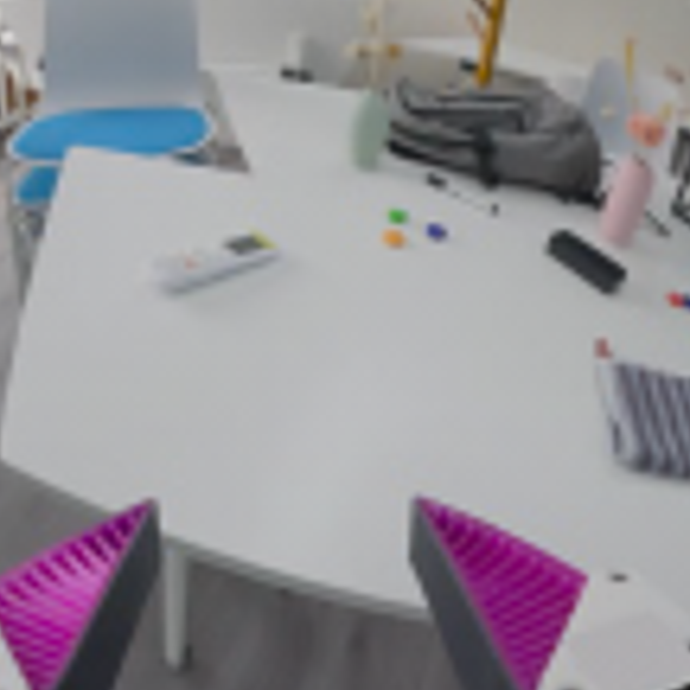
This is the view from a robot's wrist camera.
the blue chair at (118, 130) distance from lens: 1101 mm
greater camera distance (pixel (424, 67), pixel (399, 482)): Pixel (424, 67)
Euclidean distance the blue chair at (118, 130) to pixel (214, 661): 1163 mm
